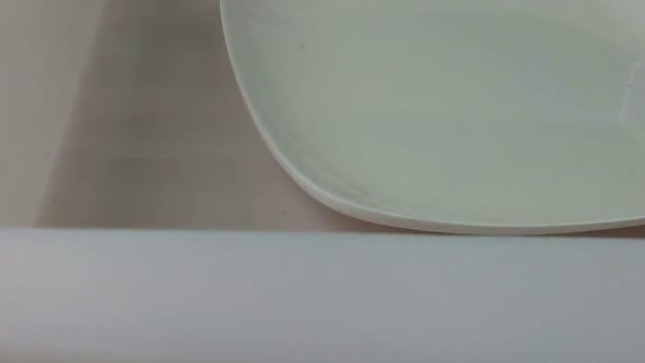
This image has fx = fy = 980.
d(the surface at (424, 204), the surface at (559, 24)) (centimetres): 20.3
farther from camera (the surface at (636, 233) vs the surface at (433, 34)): surface at (433, 34)
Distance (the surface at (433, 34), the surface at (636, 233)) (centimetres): 18.3
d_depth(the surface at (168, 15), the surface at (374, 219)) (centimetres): 13.6
